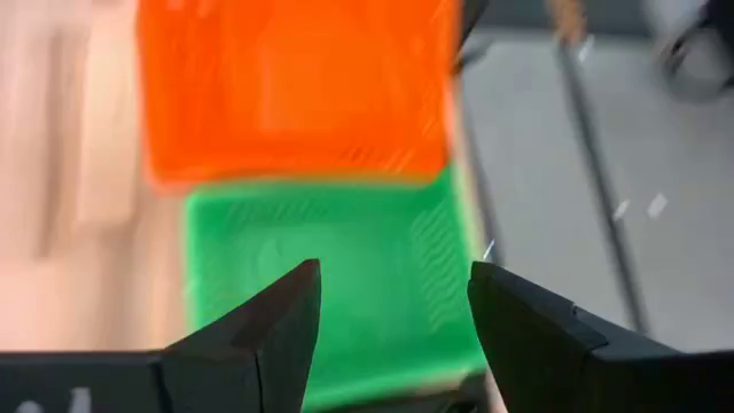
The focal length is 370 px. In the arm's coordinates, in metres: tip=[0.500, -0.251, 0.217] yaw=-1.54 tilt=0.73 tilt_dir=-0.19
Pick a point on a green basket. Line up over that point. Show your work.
Green basket: pixel (333, 275)
Where the gripper would land: (336, 314)
Offset right in the picture ≈ -0.003 m
Offset up in the picture ≈ 0.025 m
Picture right, in the arm's axes = (cos(yaw), sin(yaw)) = (cos(-1.54), sin(-1.54)) = (0.031, -1.000)
Picture up, in the arm's axes = (-sin(yaw), cos(yaw)) = (1.000, 0.031)
Move = offset right × picture right + offset up × picture up = -0.003 × (0.031, -1.000) + 0.025 × (1.000, 0.031) = (0.025, 0.004) m
Goal = tip + move = (0.500, -0.251) + (0.025, 0.004) = (0.525, -0.247) m
Length of the move = √(0.025² + 0.004²) = 0.025 m
Lined up before the move (within 0.02 m)? 0.025 ≥ 0.02, so no
